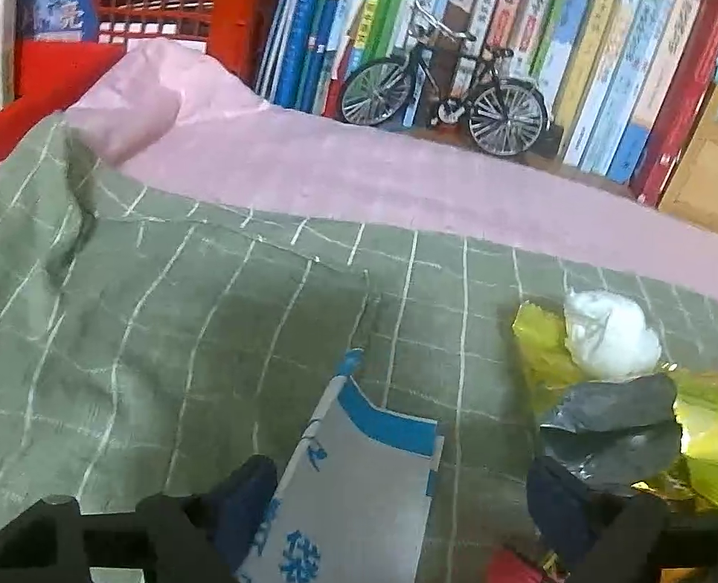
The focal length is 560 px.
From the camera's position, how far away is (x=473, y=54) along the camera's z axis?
1.364 ft

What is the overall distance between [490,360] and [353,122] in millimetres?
256

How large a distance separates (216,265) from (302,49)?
235 mm

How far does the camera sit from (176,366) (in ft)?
0.66

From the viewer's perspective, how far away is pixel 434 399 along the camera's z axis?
216 mm

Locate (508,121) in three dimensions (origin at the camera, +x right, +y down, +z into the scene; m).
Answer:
(0.122, -0.143, 0.437)

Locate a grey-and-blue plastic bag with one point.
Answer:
(356, 501)

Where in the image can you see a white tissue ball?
(610, 330)

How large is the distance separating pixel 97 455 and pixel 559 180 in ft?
1.27

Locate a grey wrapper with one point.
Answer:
[618,427]

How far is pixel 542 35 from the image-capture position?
1.349 feet

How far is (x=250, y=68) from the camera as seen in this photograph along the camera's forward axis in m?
0.41

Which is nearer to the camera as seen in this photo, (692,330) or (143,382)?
(143,382)

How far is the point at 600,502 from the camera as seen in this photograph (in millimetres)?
96

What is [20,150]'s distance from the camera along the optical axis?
22.9cm

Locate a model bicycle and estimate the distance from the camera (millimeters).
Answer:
[447,93], 430 millimeters

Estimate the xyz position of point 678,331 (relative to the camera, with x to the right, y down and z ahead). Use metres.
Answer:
(0.189, 0.021, 0.291)

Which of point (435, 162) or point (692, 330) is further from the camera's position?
point (435, 162)

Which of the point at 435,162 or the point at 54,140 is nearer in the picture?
the point at 54,140

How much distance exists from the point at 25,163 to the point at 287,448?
18.4 cm

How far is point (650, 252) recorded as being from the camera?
364 millimetres
